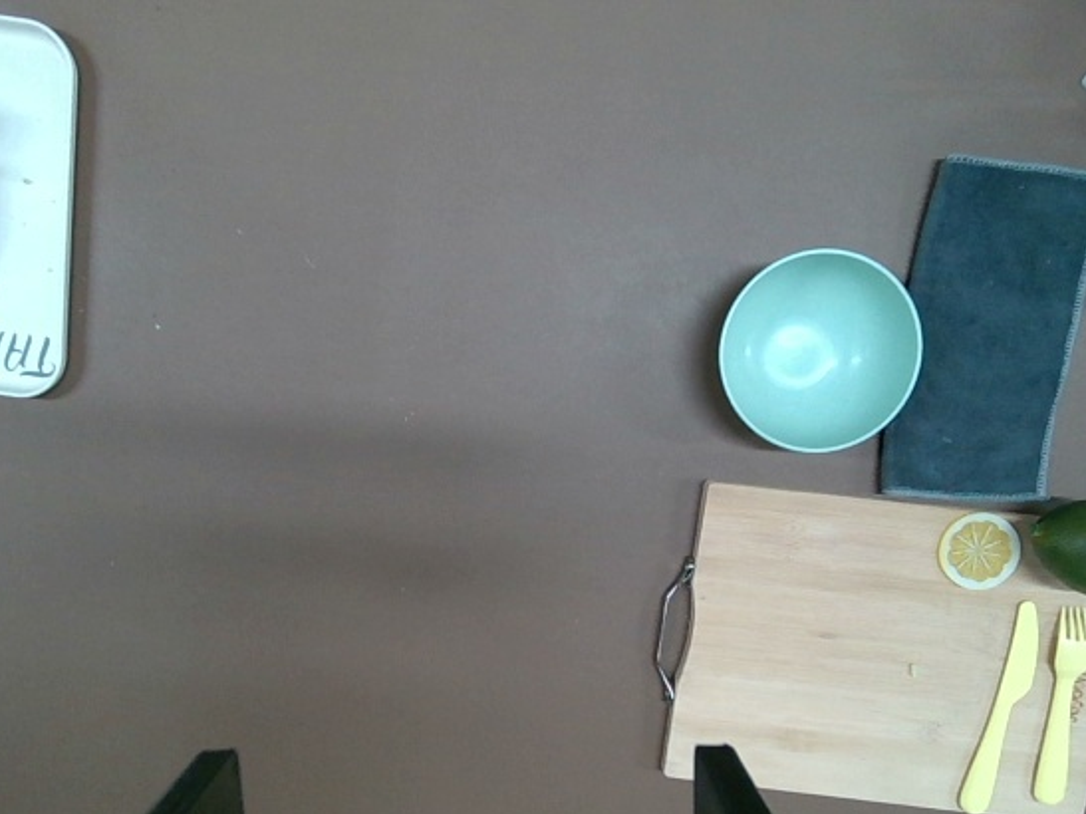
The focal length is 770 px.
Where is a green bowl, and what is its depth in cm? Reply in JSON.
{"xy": [822, 332], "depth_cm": 54.6}
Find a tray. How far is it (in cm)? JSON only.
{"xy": [840, 664], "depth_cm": 58.2}
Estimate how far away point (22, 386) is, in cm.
58.0
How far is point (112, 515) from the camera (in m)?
0.60
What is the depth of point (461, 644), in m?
0.60
